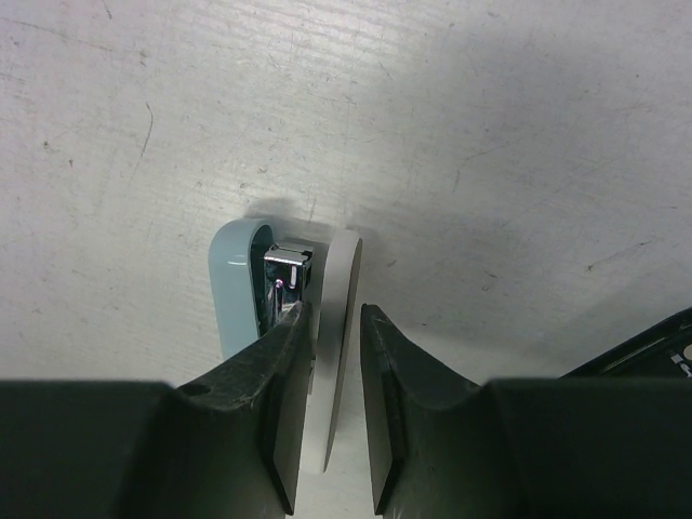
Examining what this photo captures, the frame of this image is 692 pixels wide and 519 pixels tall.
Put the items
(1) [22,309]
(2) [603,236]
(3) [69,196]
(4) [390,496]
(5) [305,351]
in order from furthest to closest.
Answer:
(1) [22,309] > (3) [69,196] > (2) [603,236] > (5) [305,351] > (4) [390,496]

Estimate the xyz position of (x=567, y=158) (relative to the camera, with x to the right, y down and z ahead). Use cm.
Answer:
(7.3, -3.3, 13.9)

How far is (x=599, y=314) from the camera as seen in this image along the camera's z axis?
0.513 feet

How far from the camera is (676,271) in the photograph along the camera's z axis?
14.6 cm

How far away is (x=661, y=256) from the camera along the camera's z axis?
0.145 m

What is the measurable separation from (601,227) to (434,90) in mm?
74

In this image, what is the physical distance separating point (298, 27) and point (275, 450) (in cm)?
12.6

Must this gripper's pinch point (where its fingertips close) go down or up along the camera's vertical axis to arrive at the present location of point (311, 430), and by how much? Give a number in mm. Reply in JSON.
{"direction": "down", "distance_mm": 48}

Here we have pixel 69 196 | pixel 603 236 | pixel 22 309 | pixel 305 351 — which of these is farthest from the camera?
pixel 22 309

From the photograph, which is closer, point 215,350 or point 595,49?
point 595,49

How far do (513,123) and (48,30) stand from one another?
0.540 feet

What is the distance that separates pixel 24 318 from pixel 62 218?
0.062 metres

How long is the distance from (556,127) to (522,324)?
0.073m

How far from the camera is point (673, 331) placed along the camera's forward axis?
148 mm

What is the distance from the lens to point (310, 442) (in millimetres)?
167

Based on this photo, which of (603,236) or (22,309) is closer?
(603,236)

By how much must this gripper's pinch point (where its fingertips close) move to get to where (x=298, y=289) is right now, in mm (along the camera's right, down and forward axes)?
(-13, -8, -2)

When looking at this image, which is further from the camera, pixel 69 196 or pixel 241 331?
pixel 69 196

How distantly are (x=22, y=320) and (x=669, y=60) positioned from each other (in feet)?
0.911

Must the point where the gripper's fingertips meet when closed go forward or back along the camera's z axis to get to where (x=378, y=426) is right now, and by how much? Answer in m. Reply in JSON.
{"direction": "back", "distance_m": 0.066}

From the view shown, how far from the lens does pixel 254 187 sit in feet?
0.523

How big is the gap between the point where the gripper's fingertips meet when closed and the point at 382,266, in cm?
2.7

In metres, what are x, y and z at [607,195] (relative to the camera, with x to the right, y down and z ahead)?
(0.088, -0.021, 0.141)

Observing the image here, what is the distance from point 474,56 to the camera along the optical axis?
132 millimetres

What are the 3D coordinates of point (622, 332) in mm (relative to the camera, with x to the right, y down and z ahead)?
(104, 28, 158)

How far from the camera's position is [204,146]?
0.512 ft

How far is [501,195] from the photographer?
0.479 ft
